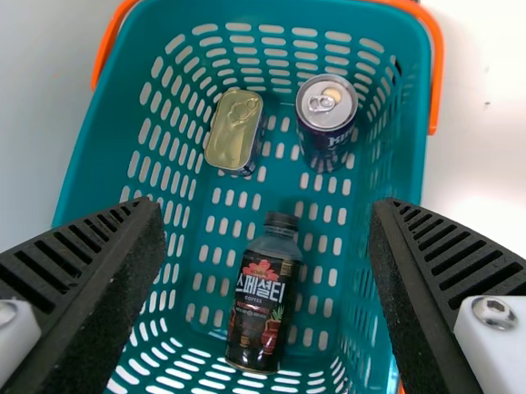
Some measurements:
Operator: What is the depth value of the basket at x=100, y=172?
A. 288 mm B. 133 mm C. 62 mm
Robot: A. 288 mm
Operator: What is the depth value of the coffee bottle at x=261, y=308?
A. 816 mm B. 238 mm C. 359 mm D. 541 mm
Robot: C. 359 mm
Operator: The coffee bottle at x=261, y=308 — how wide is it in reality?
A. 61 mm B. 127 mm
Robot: A. 61 mm
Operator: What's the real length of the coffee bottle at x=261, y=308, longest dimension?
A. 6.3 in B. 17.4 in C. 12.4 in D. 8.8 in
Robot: A. 6.3 in
